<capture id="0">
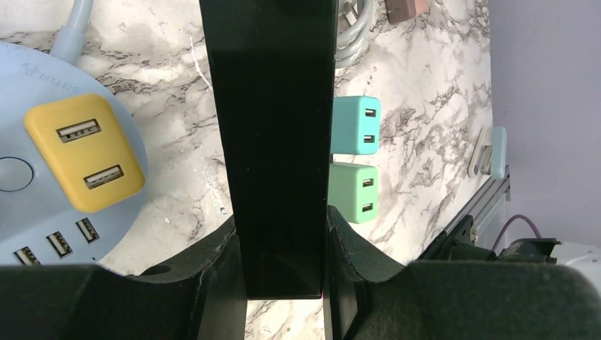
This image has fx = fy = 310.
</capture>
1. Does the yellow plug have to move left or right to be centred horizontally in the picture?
right
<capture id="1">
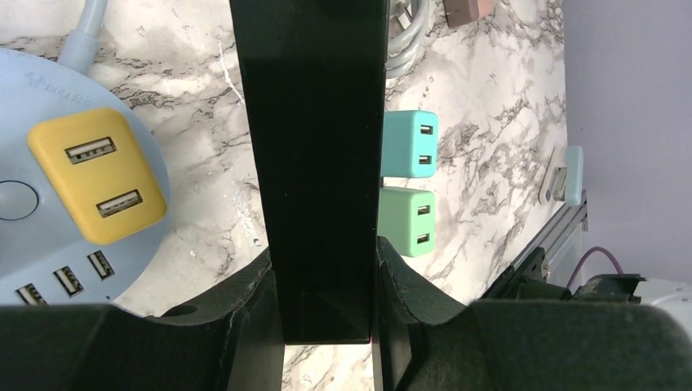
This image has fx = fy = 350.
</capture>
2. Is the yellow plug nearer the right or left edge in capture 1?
left
